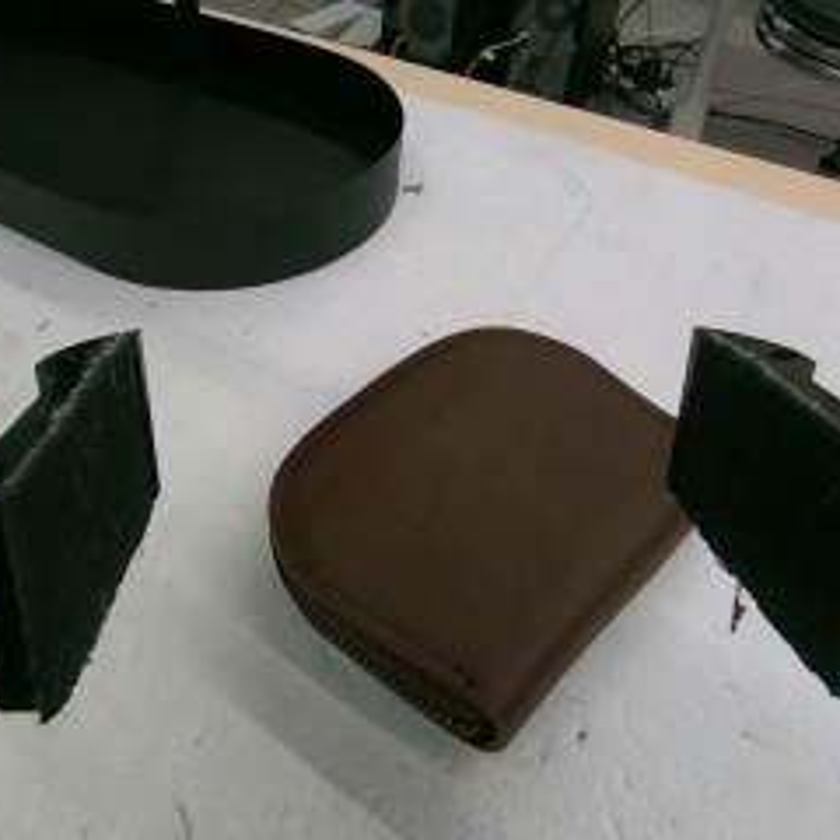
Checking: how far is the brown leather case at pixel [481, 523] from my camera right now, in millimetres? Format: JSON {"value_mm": 177}
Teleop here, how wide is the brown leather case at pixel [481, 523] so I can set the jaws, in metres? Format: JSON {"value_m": 0.08}
